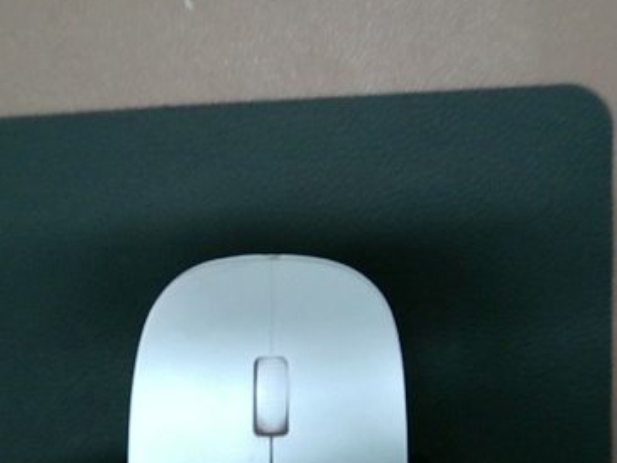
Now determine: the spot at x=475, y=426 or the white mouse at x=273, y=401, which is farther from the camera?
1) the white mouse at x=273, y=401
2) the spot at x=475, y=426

2)

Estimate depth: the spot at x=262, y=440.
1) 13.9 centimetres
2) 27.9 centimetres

1)

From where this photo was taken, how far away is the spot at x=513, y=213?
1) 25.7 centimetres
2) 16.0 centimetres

2)

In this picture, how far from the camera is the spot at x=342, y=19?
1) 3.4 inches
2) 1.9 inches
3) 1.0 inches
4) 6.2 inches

4)

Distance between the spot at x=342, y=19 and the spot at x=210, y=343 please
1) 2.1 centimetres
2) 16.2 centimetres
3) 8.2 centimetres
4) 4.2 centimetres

3)

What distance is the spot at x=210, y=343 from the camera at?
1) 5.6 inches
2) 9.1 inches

1)

